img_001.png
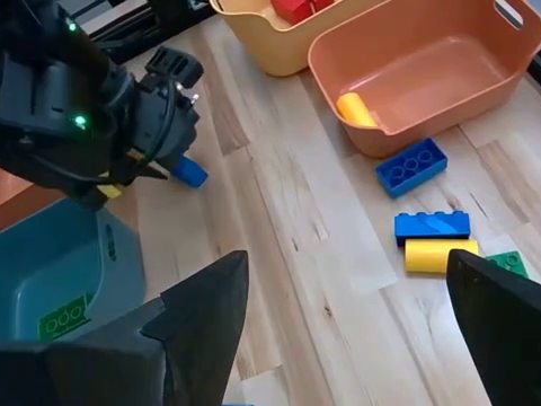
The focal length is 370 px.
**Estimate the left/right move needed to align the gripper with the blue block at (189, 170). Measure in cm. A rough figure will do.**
left 16

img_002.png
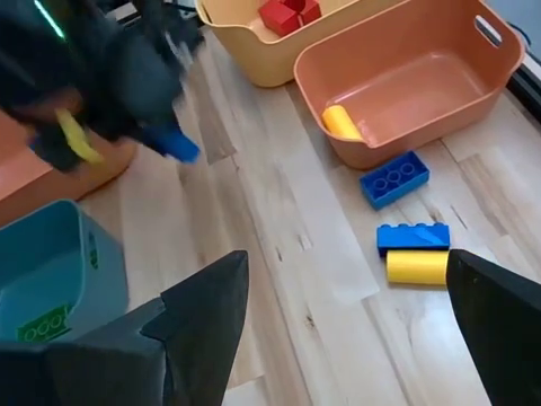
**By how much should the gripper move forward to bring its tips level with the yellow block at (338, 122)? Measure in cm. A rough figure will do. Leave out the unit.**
32

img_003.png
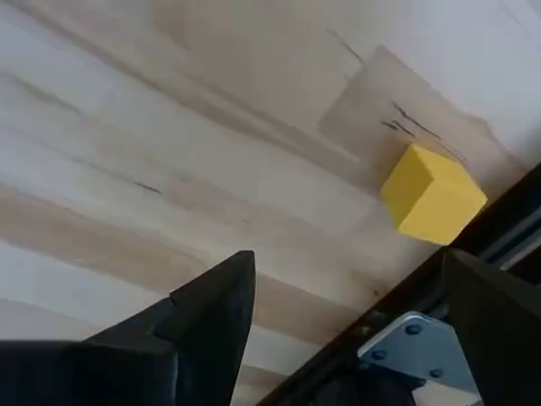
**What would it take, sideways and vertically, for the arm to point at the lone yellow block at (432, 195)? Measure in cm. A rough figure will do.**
right 4 and up 1

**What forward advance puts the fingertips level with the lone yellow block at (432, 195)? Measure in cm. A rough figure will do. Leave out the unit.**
5

